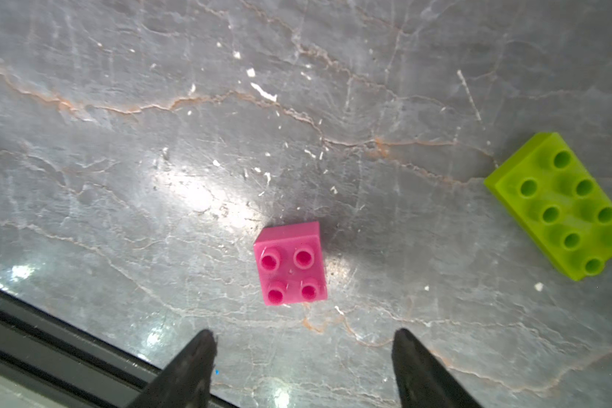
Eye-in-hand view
Counting objects from the left edge of the photo, would the pink brick at <290, 263> be counted before the long lime brick at <561, 205>?
Answer:
Yes
Suppose someone exchanges the positions of the pink brick at <290, 263> and the long lime brick at <561, 205>; where would the long lime brick at <561, 205> sit relative to the pink brick at <290, 263> in the photo, left or right?
Answer:
Left
